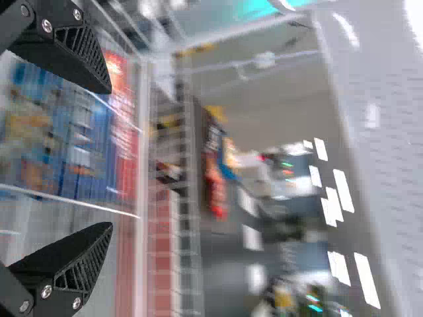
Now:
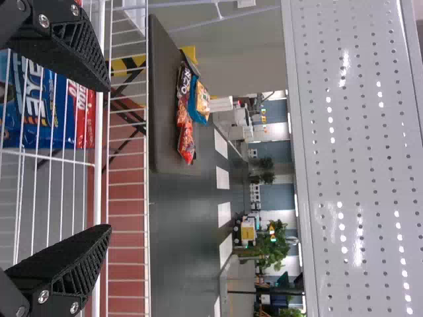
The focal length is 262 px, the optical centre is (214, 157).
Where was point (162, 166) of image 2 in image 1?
[195, 223]
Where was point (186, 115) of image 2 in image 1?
[214, 170]
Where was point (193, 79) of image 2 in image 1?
[219, 135]
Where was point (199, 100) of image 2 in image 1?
[227, 155]
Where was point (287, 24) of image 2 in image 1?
[329, 61]
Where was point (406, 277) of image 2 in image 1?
out of view
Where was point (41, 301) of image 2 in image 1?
on the gripper
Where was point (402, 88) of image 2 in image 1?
out of view
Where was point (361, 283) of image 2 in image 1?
out of view
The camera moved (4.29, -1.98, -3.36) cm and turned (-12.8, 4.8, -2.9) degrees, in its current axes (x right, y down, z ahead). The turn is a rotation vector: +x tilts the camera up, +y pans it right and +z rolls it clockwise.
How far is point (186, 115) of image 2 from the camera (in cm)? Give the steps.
Match in image 1: (214, 170)
Lens distortion: small
Without the rotation = (214, 170) rotated by (12.8, -4.8, 2.9) degrees = (193, 110)
Disparity in x = 193 - 186 = 7 px, too small to triangulate
Depth ~ 150.5 cm
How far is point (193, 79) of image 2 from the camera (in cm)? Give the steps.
Match in image 1: (219, 135)
Lens distortion: small
Without the rotation = (219, 135) rotated by (12.8, -4.8, 2.9) degrees = (199, 74)
Disparity in x = 199 - 193 = 6 px, too small to triangulate
Depth ~ 158.2 cm
